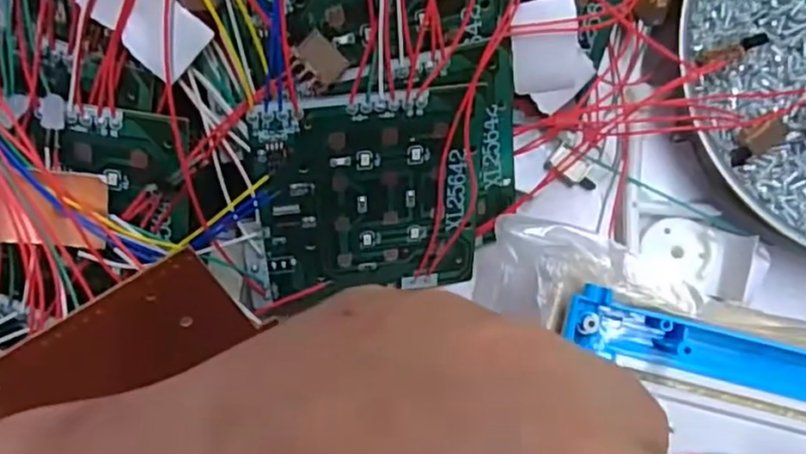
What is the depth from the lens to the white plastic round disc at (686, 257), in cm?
22.4
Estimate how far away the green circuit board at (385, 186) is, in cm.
20.8
